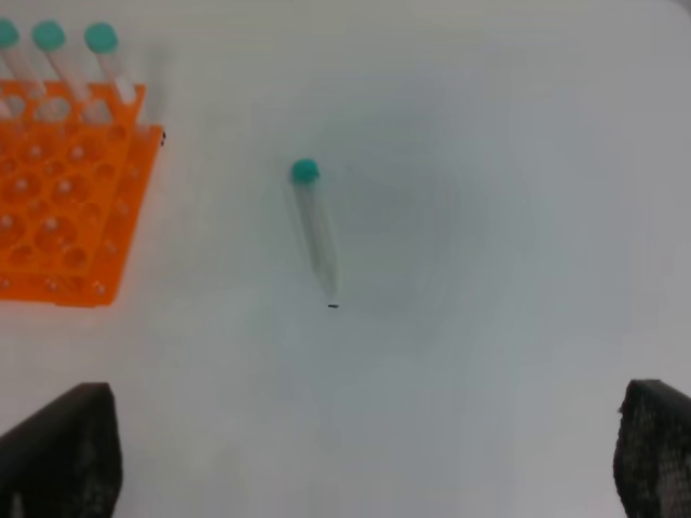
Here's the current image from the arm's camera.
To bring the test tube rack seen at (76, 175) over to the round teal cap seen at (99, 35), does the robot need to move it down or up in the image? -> Up
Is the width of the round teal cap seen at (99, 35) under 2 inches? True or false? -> True
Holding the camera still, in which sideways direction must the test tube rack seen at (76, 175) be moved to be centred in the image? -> Right
